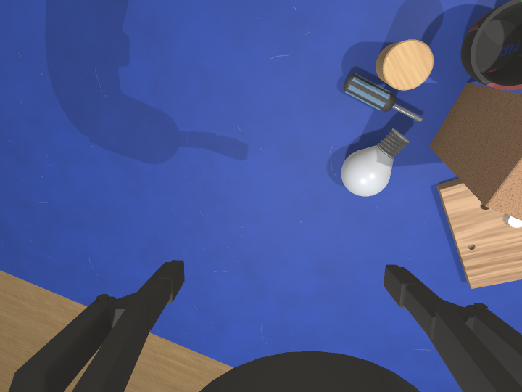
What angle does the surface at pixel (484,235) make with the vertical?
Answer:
90°
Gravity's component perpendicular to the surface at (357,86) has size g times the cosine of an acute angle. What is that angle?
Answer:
7°
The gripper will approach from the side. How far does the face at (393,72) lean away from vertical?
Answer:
90°
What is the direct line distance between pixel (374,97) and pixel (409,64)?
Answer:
7 centimetres
